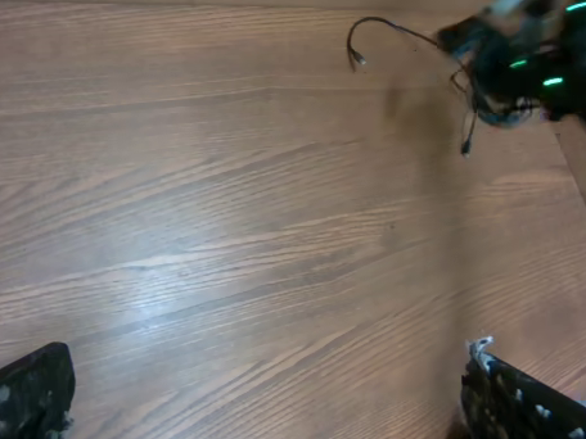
> From this vantage point, how far off is point (572, 76)?
0.476 m
> Which is the closer of the two, point (369, 100) or point (314, 322)?
Point (314, 322)
> Give me the range from the camera to point (347, 86).
0.727 m
> Which is the more faraway one, point (26, 131) or point (461, 298)?
Point (461, 298)
> How far from the camera would you say point (512, 395) is?
0.079 m
